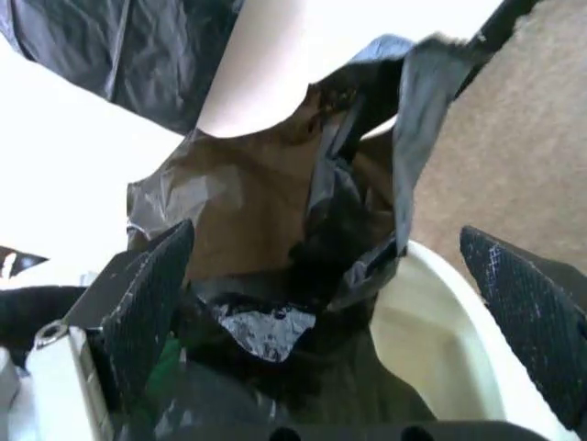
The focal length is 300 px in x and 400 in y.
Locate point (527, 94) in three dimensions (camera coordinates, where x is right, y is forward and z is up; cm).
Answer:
(36.1, 44.0, 14.4)

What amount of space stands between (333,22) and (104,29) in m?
0.314

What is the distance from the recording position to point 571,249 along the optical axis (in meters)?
0.364

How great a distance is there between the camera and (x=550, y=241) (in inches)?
15.12

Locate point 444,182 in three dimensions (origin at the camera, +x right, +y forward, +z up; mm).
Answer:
(279, 529, 53)

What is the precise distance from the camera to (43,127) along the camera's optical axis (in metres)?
0.485

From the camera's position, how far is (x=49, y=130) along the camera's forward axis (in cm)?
48.9

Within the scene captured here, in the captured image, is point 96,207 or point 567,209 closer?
point 567,209

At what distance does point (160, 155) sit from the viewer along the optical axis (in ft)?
1.800

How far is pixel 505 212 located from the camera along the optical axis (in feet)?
1.427

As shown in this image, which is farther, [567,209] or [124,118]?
[124,118]

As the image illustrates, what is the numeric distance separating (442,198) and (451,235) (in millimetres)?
56

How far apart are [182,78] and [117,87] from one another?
0.340 feet

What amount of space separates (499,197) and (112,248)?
2.530 ft

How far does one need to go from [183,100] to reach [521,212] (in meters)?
0.506

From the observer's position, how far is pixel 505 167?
0.446m

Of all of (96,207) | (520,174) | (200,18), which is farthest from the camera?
(96,207)

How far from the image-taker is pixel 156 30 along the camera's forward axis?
36.3 cm

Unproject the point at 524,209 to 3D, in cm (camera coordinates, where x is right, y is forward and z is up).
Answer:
(33.6, 41.6, 1.4)

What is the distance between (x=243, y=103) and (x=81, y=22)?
0.764ft

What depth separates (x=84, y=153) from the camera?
52.4 cm

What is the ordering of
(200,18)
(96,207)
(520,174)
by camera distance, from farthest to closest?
(96,207) → (520,174) → (200,18)

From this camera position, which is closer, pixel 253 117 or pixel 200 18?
pixel 200 18
